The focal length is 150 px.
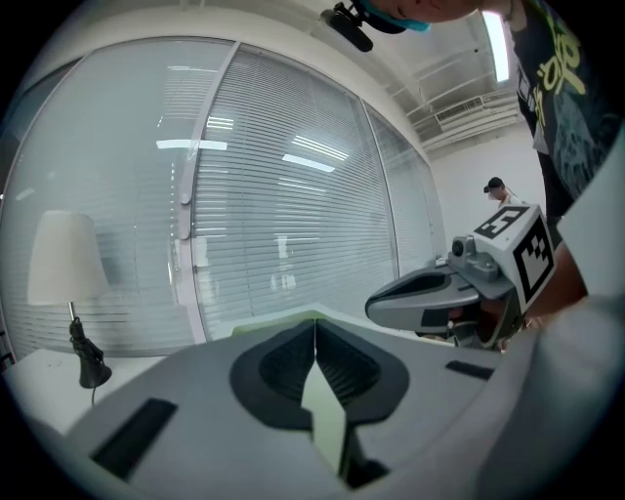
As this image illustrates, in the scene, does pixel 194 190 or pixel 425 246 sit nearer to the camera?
pixel 194 190

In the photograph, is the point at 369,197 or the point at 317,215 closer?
the point at 317,215

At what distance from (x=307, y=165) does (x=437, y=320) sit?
1.857ft

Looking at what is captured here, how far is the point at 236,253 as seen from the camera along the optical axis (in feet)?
1.186

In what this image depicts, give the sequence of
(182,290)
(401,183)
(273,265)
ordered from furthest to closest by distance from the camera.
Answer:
(401,183), (273,265), (182,290)

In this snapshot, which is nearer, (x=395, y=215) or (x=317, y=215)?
(x=317, y=215)

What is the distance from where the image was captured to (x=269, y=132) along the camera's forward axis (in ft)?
1.380

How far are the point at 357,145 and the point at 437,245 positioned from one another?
1.610 m

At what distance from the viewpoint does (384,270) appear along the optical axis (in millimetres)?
749

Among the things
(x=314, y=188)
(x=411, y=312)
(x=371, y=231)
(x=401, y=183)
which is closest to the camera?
(x=411, y=312)

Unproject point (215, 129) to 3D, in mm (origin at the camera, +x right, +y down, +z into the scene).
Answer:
(-294, -353, 319)

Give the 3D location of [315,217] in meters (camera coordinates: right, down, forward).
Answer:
(0.007, -0.108, 0.516)

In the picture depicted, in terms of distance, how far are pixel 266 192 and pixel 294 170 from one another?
0.463ft

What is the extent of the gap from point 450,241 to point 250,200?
2768 millimetres

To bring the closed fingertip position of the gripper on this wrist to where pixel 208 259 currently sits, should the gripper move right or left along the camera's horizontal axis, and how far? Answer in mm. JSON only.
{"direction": "left", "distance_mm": 267}

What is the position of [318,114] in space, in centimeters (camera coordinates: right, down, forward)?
(2.3, -63.7, 56.3)

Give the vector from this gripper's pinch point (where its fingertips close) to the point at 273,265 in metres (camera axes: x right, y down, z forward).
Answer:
(-0.125, -0.002, 0.312)

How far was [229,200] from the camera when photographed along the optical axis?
35.1 centimetres

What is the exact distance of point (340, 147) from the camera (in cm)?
62.0

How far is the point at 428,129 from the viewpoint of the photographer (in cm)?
177.2

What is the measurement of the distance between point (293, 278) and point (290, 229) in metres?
0.155

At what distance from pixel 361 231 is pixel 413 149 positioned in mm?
1787

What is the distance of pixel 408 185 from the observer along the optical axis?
3.556 ft

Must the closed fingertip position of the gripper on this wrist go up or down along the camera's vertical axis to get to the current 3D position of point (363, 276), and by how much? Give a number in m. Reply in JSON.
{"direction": "down", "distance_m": 0.080}

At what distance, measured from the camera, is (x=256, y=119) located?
1.291 feet

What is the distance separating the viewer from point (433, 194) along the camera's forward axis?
1.702 meters

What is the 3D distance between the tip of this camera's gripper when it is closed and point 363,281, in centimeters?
58.6
